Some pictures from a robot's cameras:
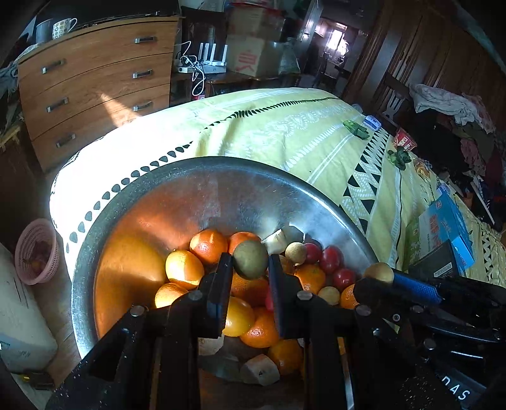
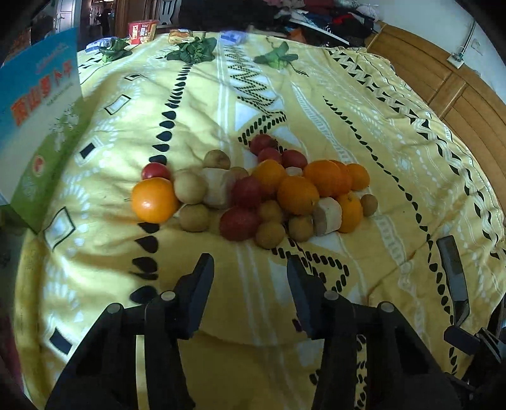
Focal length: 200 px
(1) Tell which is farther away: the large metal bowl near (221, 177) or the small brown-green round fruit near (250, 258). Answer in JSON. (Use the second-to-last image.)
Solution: {"estimate": "large metal bowl"}
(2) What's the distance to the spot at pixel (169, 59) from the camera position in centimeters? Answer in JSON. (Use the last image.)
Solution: {"estimate_cm": 32.0}
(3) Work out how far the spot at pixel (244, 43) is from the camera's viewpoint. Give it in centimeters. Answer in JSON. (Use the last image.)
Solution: {"estimate_cm": 59.2}
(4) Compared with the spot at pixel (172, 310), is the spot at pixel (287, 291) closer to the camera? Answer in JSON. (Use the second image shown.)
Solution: {"estimate": false}
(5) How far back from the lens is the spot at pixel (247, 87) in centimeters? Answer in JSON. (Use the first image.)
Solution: {"estimate_cm": 120.5}
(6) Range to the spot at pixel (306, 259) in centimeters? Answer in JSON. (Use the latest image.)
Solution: {"estimate_cm": 15.0}
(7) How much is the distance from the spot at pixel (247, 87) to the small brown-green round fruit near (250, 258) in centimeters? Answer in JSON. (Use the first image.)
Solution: {"estimate_cm": 143.0}
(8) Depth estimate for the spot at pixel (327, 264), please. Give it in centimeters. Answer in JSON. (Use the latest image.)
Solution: {"estimate_cm": 14.8}
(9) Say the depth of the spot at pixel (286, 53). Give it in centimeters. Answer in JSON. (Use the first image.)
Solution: {"estimate_cm": 131.1}
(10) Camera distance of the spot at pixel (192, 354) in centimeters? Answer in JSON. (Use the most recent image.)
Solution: {"estimate_cm": 8.3}
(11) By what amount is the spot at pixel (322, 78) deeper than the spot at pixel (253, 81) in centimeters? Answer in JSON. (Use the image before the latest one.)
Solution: {"estimate_cm": 233.8}
